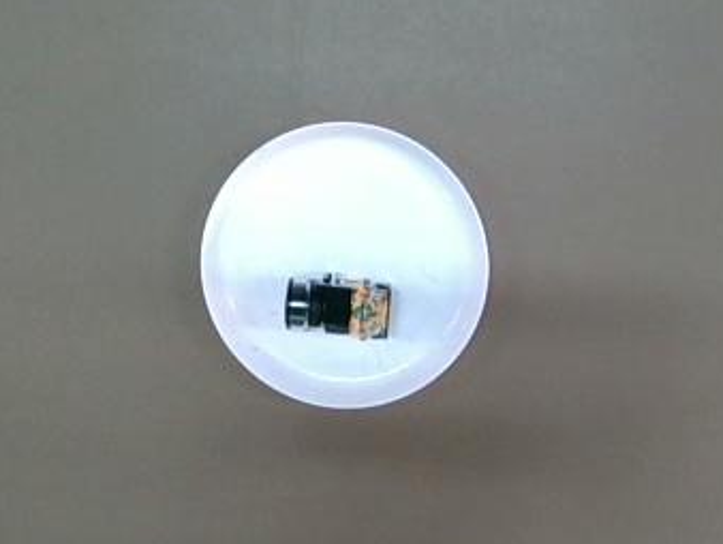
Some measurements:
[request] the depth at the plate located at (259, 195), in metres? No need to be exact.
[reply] Roughly 0.55 metres from the viewpoint.
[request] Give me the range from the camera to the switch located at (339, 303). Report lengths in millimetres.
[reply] Roughly 530 millimetres.
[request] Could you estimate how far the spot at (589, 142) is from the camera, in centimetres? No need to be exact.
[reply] Roughly 53 centimetres from the viewpoint.
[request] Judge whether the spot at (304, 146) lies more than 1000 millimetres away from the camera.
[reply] no
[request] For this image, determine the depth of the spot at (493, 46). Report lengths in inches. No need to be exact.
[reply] Around 21 inches.
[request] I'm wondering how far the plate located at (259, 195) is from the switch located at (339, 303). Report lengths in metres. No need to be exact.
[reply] I get 0.09 metres.
